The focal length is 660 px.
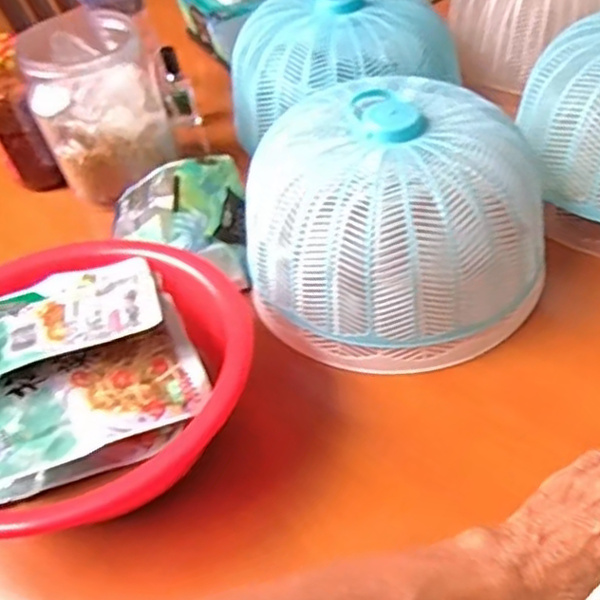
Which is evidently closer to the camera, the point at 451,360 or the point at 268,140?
the point at 451,360

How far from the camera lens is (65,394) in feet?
1.381

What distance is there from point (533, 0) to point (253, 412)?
20.00 inches

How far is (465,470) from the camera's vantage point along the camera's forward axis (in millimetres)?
423

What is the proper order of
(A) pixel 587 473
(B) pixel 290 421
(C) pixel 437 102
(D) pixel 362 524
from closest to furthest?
(A) pixel 587 473 < (D) pixel 362 524 < (B) pixel 290 421 < (C) pixel 437 102

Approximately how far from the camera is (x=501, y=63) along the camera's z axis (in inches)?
28.33

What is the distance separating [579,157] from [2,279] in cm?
44.1

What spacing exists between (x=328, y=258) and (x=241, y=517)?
7.19 inches

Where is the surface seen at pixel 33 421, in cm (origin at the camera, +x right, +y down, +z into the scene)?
(-15.4, 7.5, 41.4)

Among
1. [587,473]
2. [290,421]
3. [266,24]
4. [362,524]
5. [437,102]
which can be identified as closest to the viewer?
[587,473]

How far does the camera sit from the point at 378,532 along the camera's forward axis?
40.6cm

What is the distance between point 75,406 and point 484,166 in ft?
1.015

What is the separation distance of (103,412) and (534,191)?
0.331 metres

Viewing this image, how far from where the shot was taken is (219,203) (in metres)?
0.606

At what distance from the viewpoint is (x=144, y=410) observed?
41.0 centimetres

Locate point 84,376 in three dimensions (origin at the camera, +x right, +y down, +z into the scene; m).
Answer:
(-0.128, 0.050, 0.425)

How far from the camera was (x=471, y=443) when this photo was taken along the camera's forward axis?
0.436m

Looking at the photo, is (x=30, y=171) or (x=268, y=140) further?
(x=30, y=171)

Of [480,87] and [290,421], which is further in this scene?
[480,87]

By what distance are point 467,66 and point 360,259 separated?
0.406 meters

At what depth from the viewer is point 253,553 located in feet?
1.351

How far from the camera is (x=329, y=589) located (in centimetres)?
29.6

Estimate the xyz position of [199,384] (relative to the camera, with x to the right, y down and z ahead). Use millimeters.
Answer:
(-60, 54, 418)
